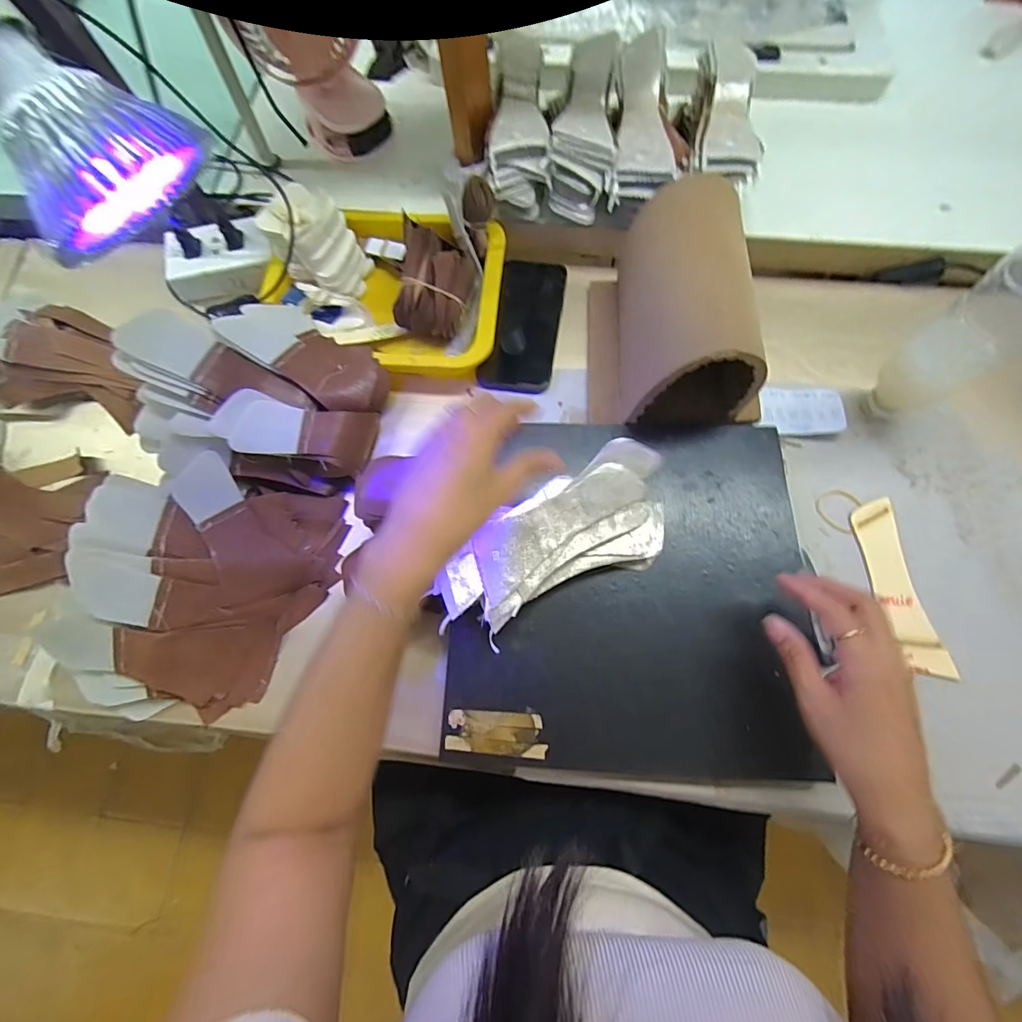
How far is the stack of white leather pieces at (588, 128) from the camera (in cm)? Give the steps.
Endpoints: (588, 37), (582, 225)
Actual span ≈ 20.0 cm
Span in pixels = √((588 - 582)² + (225 - 37)²) = 188 px
Focal length ≈ 470 px
Distance = focal length · actual span / span in pixels = 470 · 20.0 / 188 = 50.0 cm
